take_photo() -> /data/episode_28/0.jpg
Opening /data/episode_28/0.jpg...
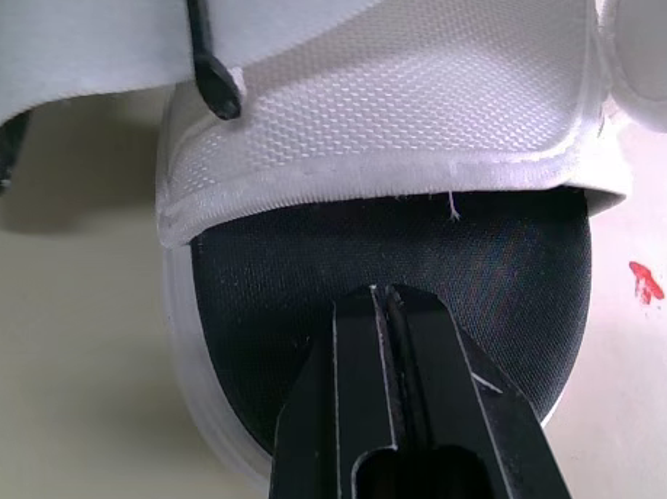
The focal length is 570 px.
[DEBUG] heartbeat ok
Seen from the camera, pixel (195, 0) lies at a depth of 8.0 centimeters.
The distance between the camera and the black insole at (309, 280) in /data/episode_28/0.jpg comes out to 10.2 centimeters.
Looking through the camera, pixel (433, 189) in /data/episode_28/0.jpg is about 9.2 centimeters away.
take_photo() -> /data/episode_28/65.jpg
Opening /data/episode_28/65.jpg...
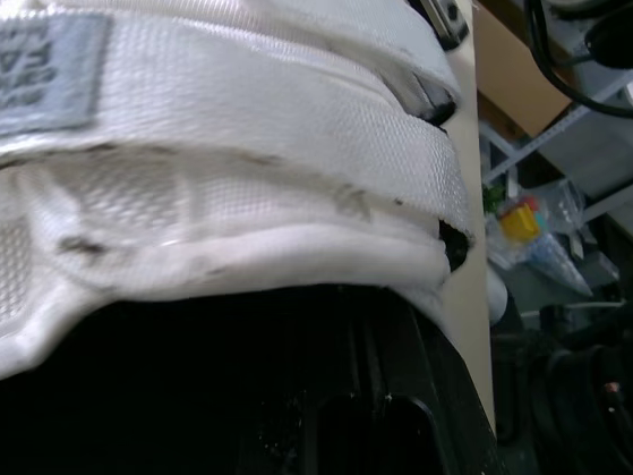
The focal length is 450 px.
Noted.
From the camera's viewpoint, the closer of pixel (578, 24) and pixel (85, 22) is pixel (85, 22).
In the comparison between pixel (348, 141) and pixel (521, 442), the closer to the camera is pixel (348, 141).
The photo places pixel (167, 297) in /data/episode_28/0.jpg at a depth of 11.9 centimeters.
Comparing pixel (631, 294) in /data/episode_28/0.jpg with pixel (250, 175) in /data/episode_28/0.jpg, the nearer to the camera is pixel (250, 175) in /data/episode_28/0.jpg.
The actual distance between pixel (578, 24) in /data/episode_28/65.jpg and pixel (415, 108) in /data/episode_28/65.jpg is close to 26.6 centimeters.
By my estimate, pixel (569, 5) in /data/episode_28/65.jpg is 26.3 centimeters from the camera.
